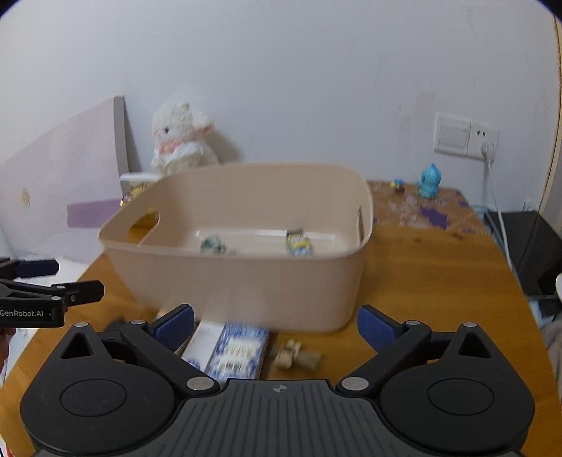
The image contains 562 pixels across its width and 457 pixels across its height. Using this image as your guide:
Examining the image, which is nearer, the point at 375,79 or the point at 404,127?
the point at 375,79

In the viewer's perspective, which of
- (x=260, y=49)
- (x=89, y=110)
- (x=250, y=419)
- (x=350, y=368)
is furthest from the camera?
(x=89, y=110)

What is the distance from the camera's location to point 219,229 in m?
0.440

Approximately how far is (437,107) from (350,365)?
541 mm

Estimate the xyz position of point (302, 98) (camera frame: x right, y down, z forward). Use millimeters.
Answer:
(53, -321, 505)

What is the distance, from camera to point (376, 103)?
0.472 metres

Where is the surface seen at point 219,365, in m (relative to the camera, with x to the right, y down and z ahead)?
(-0.055, 0.111, 0.226)

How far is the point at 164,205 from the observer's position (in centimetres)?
39.0

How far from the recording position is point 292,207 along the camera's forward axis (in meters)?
0.393

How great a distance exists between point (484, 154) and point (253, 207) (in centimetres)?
54.9

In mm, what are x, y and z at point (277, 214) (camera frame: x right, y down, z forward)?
(-1, -50, 406)

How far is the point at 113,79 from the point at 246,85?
41.7 centimetres

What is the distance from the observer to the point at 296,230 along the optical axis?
0.413 meters

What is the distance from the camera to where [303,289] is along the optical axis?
217mm

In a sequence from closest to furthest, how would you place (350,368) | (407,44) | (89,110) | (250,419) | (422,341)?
(250,419) → (422,341) → (350,368) → (407,44) → (89,110)

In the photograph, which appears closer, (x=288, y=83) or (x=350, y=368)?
(x=350, y=368)

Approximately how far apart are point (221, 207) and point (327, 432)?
40.0 centimetres

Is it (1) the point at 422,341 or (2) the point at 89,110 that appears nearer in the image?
(1) the point at 422,341

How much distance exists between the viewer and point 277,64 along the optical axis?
467mm

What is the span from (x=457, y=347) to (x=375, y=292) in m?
0.254

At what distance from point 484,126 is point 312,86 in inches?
16.26

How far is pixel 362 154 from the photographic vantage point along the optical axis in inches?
21.65

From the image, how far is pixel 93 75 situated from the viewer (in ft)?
1.717
